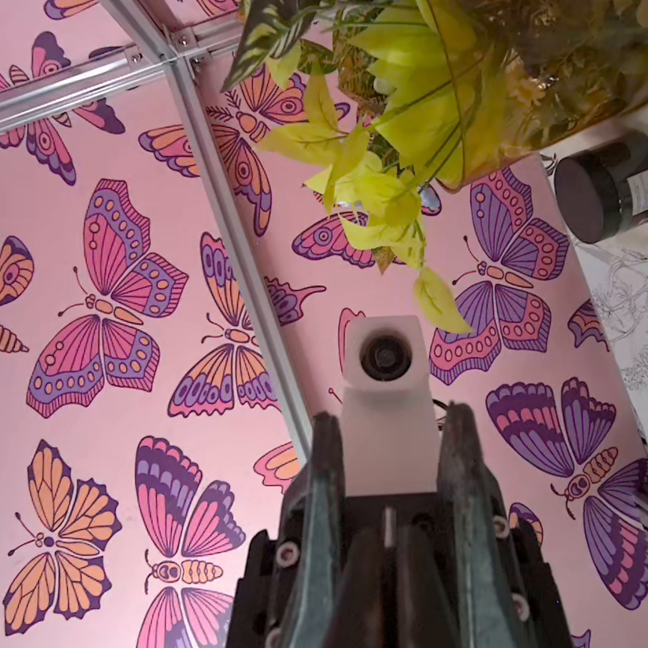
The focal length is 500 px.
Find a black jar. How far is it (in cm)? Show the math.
Location: (611, 181)
Edges: (597, 147), (629, 228)
Size in pixels = √((629 − 597)² + (228 − 147)²) = 87 px
Real size ≈ 6.3 cm
Depth = focal length × real size ÷ size in pixels = 500 × 6.3 ÷ 87 = 36.2 cm
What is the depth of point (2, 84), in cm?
62.7
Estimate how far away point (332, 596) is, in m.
0.100
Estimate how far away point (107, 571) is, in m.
0.662
